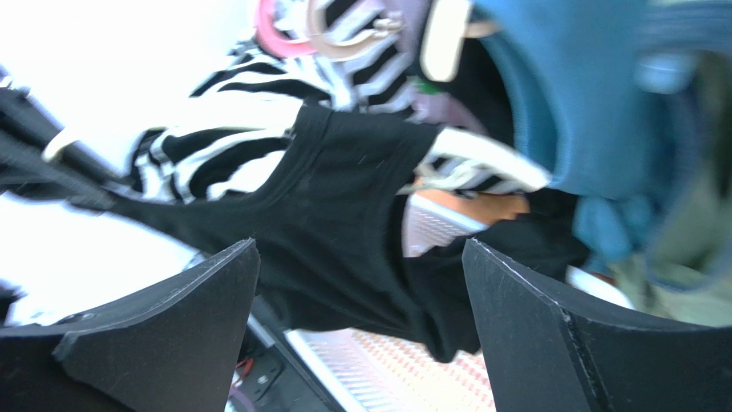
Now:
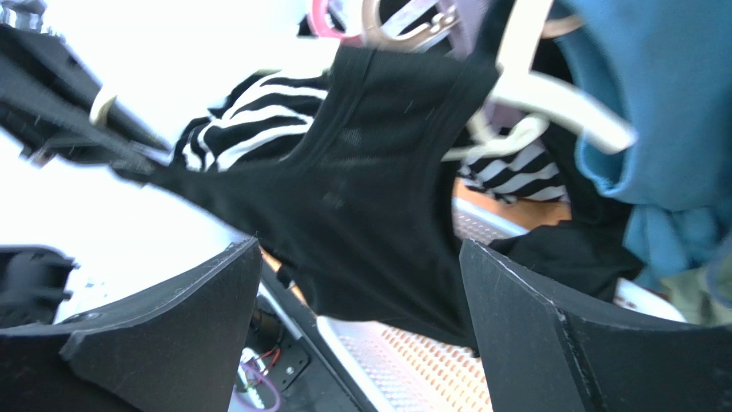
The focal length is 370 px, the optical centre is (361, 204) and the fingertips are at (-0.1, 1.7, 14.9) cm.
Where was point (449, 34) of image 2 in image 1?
[396, 40]
